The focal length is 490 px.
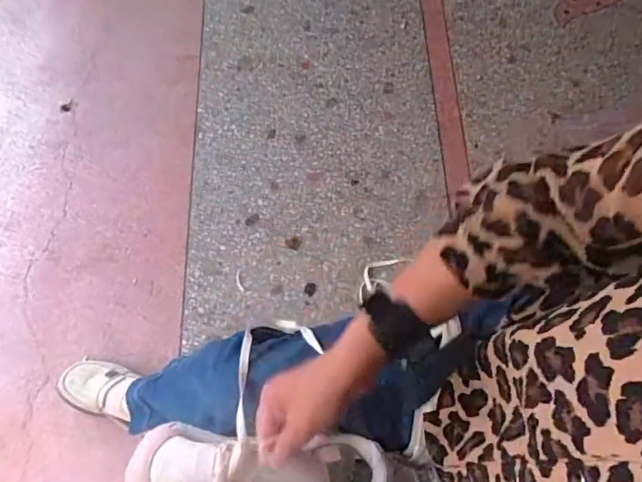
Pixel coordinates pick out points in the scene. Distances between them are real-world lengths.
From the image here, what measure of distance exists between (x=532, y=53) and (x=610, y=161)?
124.6 cm

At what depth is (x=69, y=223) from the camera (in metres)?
1.089

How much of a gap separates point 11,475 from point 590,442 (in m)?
0.984

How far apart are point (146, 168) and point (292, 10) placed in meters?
0.656

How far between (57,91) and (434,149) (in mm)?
976

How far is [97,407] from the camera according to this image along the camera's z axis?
2.760ft

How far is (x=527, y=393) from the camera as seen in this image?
30.8cm

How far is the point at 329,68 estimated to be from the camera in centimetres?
126.2

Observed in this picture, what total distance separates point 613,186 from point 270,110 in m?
1.013

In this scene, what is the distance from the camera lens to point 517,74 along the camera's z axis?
4.248 ft

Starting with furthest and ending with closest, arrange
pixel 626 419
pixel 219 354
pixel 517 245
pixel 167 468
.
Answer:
pixel 219 354, pixel 167 468, pixel 517 245, pixel 626 419

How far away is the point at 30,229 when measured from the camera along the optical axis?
3.586 ft

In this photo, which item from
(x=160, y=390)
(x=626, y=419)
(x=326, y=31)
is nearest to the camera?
(x=626, y=419)

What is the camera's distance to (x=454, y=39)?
1.363 m

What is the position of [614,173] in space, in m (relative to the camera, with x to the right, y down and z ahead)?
(0.177, -0.041, 0.292)

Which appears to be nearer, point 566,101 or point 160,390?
point 160,390

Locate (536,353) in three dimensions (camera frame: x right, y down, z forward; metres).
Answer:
(0.131, 0.069, 0.296)

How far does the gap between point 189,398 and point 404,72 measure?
3.315ft

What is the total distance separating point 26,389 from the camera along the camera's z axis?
938mm

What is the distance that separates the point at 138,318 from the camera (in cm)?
97.6

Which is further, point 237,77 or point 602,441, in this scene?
point 237,77

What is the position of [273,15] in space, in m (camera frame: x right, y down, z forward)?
(-0.135, -0.643, 1.416)

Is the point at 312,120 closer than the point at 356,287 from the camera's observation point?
No
